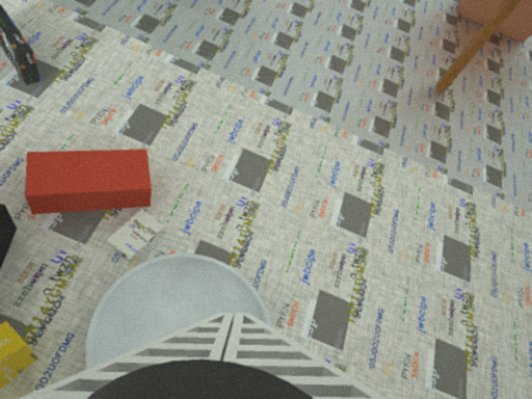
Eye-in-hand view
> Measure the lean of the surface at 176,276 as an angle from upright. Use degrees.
68
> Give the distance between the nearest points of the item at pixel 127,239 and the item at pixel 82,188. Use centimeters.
0.7
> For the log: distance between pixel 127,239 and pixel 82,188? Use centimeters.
7.3
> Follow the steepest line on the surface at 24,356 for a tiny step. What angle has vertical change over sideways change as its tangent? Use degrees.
90
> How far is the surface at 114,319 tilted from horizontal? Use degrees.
25
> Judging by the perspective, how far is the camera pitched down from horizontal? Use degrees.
55
